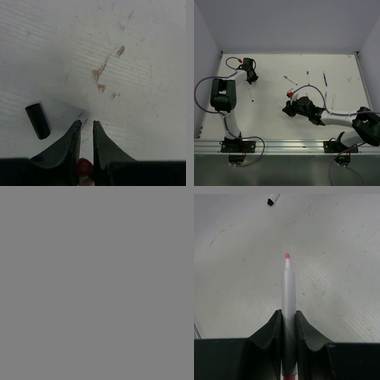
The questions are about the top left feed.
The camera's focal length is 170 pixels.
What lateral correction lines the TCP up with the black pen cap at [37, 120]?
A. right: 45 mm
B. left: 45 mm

B. left: 45 mm

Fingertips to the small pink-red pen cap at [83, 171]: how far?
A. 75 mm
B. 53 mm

B. 53 mm

